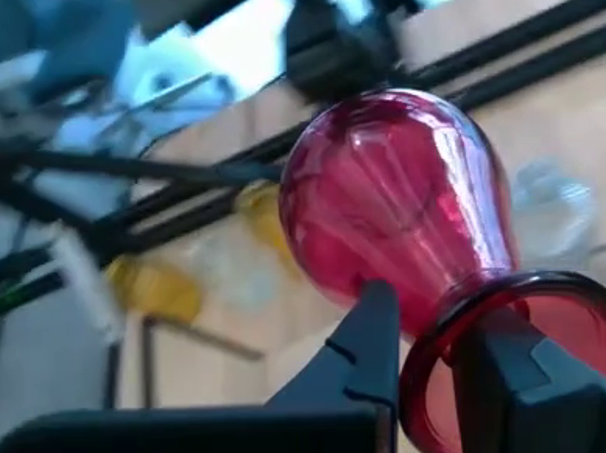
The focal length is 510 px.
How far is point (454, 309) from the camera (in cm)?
8.9
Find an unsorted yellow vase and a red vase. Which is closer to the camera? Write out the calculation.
Unsorted yellow vase: pixel (159, 291), depth: about 52.1 cm
Red vase: pixel (394, 201), depth: about 11.7 cm
Comparison: 11.7 < 52.1
Closer to the camera: red vase
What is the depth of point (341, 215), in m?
0.124
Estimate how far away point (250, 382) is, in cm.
49.5
